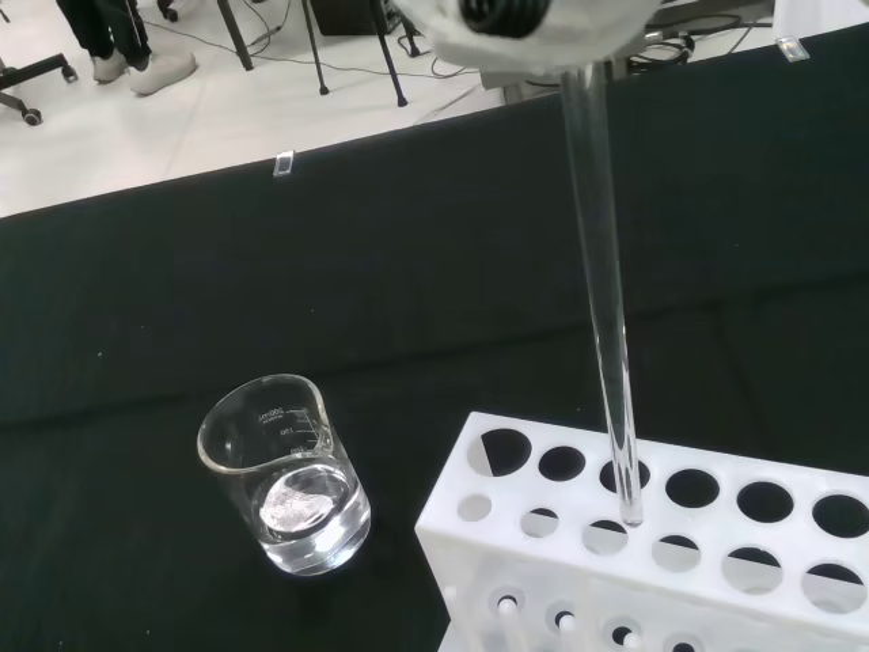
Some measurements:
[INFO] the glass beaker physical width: 2.5 inches
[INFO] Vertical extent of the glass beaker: 3.8 inches
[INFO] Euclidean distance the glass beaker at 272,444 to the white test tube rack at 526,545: 7.3 inches
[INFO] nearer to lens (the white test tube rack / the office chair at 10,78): the white test tube rack
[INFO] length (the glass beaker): 4.4 inches
